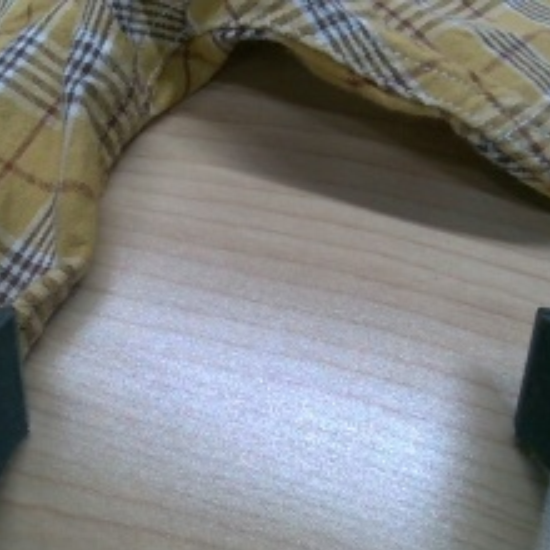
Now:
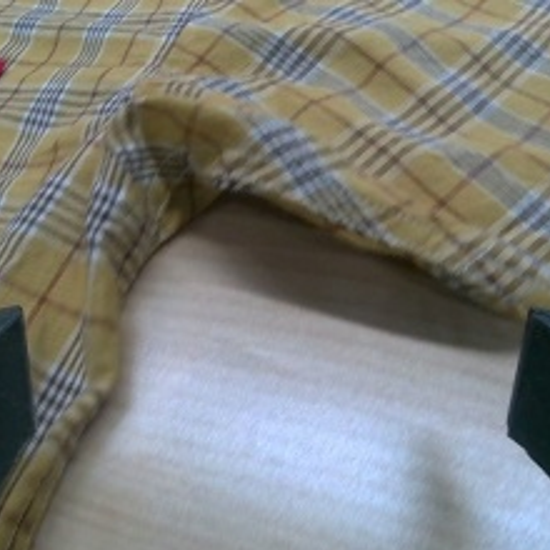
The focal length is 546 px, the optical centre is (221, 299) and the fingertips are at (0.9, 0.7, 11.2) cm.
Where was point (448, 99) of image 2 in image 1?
out of view
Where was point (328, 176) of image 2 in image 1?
[355, 21]
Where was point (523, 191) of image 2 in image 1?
out of view
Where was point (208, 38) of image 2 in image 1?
out of view
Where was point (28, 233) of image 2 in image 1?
out of view
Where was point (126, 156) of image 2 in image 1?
[113, 1]
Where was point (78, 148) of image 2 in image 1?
[56, 3]
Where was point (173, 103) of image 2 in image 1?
out of view
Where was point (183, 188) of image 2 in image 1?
[178, 57]
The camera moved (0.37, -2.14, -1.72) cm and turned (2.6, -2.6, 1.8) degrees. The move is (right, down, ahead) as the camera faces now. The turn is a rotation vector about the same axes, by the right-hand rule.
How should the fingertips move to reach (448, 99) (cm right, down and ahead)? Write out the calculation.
In image 1: out of view, so can't triangulate
Depth ≈ 16.9 cm
Right of the camera = (x - centre x) * depth / focal length = (448 - 221) * 16.9 / 546 = 7.0 cm
Down from the camera = (y - centre y) * depth / focal length = (99 - 299) * 16.9 / 546 = -6.2 cm
From the fingertips = (right, down, depth) - fingertips = (7.0, -6.2, 16.9) - (0.9, 0.7, 11.2) = (6.1, -6.9, 5.7) cm
Between the fingers? no
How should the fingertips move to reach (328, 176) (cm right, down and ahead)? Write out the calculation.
In image 1: (355, 21)
Lens distortion: small
Without the rotation = (355, 21) rotated by (-2.6, 2.6, -1.8) degrees = (370, 44)
Parallax in y = 44 - 176 = -132 px
Pixels from centre = 44 - 299 = -255 px
Depth = (focal length * move down - pixels from centre * move ahead) / parallax = (546 * (-2.14) - (-255) * (-1.72)) / (-132) = (-1168.44 - 438.6) / (-132) = -1607.04 / (-132) = 12.2 cm
Right of the camera = (x - centre x) * depth / focal length = (328 - 221) * 12.2 / 546 = 2.4 cm
Down from the camera = (y - centre y) * depth / focal length = (176 - 299) * 12.2 / 546 = -2.7 cm
From the fingertips = (right, down, depth) - fingertips = (2.4, -2.7, 12.2) - (0.9, 0.7, 11.2) = (1.5, -3.4, 1.0) cm
Between the fingers? no
